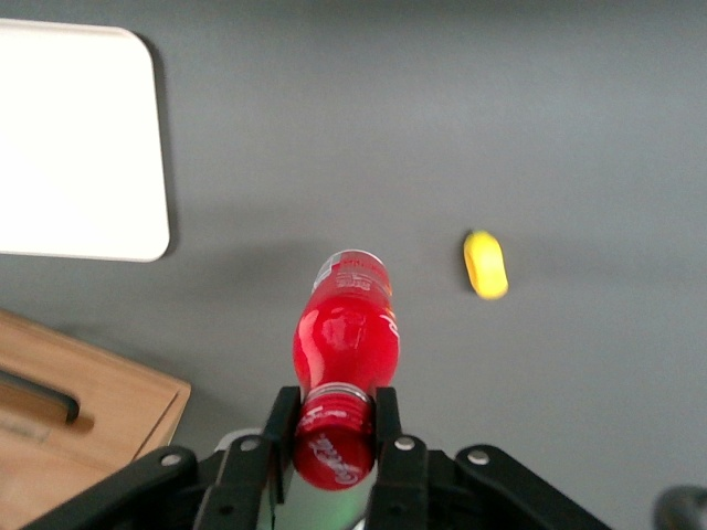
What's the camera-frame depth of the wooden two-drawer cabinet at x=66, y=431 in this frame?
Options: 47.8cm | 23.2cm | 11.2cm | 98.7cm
47.8cm

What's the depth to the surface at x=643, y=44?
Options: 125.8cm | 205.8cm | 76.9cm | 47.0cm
47.0cm

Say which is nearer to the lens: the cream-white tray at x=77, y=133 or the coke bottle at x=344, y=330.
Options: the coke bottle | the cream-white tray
the coke bottle

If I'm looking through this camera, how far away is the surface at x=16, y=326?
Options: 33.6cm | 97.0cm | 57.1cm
57.1cm

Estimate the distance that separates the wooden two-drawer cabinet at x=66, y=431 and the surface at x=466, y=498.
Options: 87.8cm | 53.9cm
53.9cm

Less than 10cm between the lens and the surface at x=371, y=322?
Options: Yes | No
No

